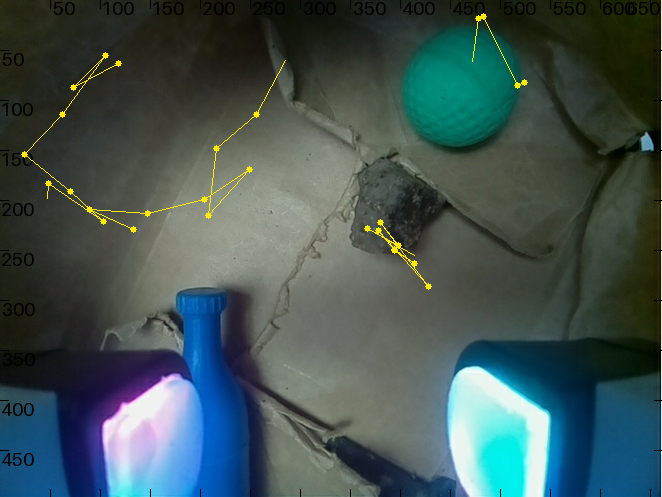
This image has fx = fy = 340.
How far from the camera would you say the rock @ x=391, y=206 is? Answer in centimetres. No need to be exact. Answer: 11
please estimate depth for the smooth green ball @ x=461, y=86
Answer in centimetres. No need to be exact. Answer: 11
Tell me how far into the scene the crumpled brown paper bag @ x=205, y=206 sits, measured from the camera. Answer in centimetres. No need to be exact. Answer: 15
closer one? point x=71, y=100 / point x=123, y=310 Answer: point x=71, y=100
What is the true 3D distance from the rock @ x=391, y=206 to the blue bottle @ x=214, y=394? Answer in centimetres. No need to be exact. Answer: 9
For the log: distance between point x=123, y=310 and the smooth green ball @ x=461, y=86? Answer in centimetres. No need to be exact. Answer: 16
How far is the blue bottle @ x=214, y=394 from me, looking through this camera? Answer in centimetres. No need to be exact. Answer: 12
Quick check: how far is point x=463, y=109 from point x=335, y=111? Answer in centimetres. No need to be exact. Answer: 5
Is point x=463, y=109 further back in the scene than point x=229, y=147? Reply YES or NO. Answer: NO
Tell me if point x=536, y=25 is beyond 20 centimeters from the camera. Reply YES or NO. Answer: NO
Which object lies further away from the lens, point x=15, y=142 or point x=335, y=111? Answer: point x=335, y=111
